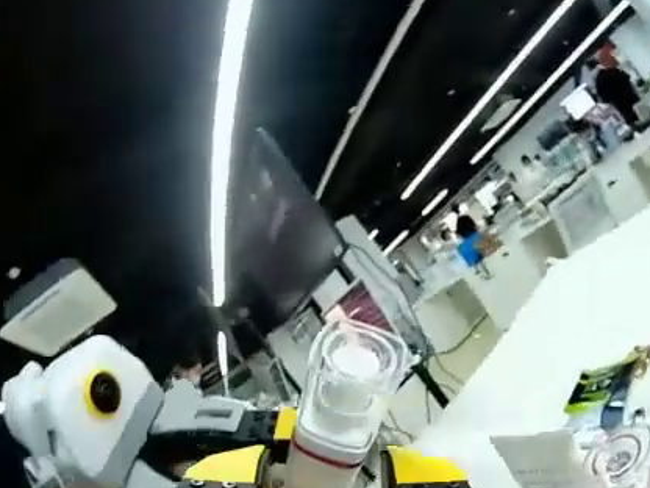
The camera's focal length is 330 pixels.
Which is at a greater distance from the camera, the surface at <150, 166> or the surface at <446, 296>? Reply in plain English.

Of the pair the surface at <150, 166> and the surface at <446, 296>, the one farther out is the surface at <446, 296>.

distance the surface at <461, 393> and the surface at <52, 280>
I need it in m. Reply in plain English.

Straight-line distance, the surface at <461, 393> to the surface at <52, 280>: 2.76 metres.

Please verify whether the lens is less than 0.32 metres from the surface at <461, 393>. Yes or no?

No

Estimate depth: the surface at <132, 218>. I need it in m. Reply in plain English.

The camera sees the surface at <132, 218> at a depth of 2.55 metres.

